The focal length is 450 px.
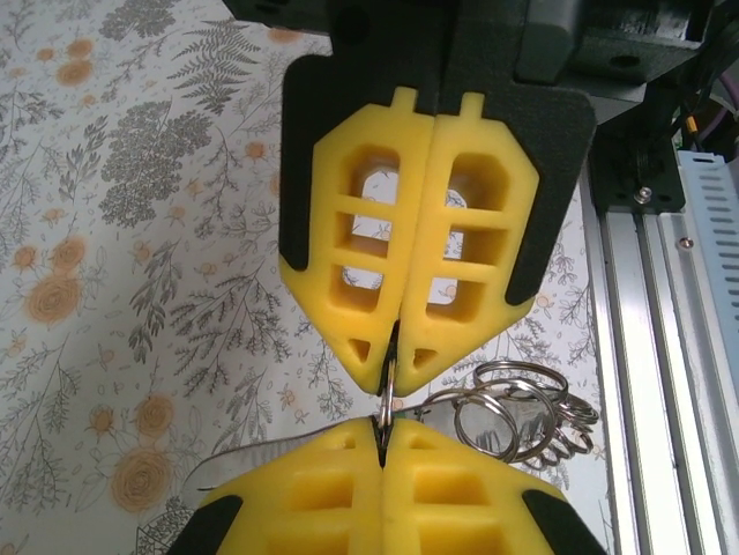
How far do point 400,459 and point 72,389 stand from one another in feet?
1.154

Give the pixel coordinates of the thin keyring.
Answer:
[388, 387]

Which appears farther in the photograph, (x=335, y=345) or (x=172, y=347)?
(x=172, y=347)

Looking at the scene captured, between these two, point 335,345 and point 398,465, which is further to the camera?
point 335,345

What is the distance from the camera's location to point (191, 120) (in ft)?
1.482

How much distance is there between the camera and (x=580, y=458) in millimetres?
295

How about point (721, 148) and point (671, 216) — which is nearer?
point (671, 216)

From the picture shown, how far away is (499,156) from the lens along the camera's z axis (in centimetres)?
7.7

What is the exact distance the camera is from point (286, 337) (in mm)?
344

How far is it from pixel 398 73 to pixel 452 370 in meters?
0.276

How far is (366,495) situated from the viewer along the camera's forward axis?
2.52 inches

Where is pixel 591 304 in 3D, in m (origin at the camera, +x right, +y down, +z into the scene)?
(0.167, 0.020, 0.342)

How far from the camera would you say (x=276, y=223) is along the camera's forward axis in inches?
15.35

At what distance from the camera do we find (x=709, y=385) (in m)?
0.311

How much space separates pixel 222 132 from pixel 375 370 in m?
0.409

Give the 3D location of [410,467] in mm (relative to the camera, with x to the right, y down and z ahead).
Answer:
(6, 30, 71)

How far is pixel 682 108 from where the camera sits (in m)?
0.356
